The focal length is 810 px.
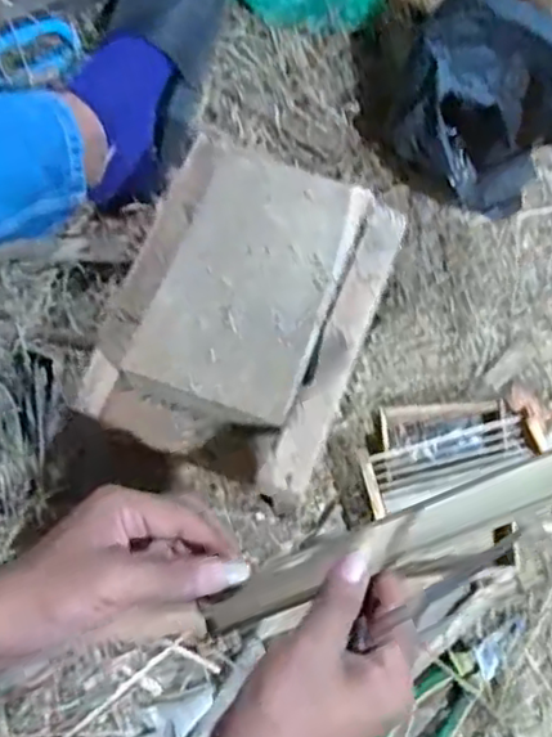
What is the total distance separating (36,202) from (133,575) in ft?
1.293

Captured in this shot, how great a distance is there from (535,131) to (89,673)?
2.013 ft

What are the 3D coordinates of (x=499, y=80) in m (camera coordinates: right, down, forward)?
(0.196, -0.252, 0.688)

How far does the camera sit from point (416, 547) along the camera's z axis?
0.436 metres

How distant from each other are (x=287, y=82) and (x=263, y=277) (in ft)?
0.974

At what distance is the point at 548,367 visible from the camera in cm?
80.8

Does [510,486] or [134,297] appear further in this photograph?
[134,297]

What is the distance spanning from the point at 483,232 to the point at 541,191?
8.7 cm

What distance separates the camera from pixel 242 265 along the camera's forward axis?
61.3cm

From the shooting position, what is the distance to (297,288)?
61.2 centimetres

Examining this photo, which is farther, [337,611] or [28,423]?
[28,423]

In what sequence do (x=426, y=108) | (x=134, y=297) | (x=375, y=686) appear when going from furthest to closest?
(x=426, y=108) → (x=134, y=297) → (x=375, y=686)

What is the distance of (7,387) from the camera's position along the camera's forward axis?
0.781m

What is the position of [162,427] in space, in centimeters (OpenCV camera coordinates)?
(-8.5, 4.4, 62.8)

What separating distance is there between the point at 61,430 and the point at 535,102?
520mm

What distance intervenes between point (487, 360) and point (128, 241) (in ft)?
1.214

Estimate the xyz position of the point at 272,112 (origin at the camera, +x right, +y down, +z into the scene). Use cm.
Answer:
(-0.4, -26.0, 81.5)

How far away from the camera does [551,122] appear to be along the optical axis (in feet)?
2.248

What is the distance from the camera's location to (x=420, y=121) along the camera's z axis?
709mm

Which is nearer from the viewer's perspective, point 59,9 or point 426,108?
point 426,108

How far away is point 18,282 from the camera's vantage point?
0.805 meters

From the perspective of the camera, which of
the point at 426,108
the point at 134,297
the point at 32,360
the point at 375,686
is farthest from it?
the point at 32,360

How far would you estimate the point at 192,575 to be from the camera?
442 mm
